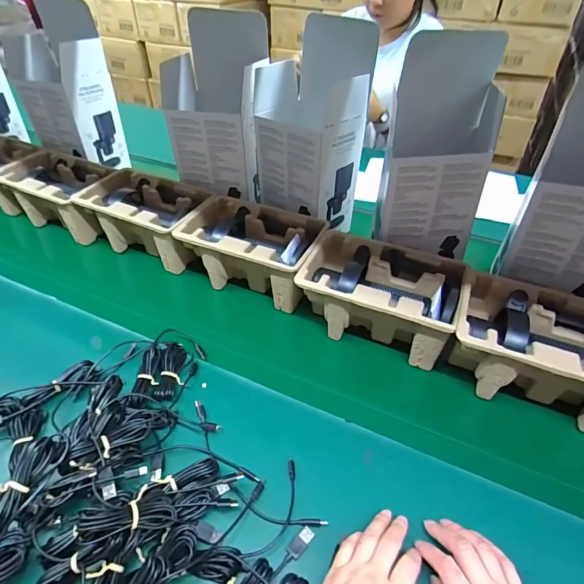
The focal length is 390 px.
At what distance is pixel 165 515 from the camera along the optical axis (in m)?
0.385

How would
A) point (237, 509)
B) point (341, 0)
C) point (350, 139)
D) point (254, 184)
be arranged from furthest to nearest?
point (341, 0) → point (254, 184) → point (350, 139) → point (237, 509)

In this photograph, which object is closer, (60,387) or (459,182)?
(60,387)

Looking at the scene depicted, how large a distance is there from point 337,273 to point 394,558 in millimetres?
350

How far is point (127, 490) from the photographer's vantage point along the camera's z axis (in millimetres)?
428

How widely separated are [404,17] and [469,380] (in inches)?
38.84

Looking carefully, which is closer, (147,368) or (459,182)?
(147,368)

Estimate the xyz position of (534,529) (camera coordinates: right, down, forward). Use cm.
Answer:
(25.2, 24.7, 40.7)

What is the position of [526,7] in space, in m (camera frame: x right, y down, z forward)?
(0.870, -1.053, 1.452)

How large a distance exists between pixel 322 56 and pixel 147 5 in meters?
1.678

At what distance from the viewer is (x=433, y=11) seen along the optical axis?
3.599ft

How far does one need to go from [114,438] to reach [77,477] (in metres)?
0.050

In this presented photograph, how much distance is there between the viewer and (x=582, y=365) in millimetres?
440

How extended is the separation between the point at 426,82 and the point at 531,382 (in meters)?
0.482

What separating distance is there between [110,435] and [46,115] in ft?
2.585

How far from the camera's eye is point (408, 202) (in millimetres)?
614

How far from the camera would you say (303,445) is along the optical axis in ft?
1.591

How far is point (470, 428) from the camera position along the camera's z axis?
54.5cm

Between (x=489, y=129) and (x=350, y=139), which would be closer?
(x=489, y=129)

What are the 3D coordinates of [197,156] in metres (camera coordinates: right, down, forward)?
(-0.181, -0.259, 0.747)

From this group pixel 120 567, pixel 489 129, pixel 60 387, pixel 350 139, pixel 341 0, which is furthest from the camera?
pixel 341 0

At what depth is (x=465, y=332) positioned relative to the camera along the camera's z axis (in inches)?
18.58

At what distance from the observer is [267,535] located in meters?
0.400
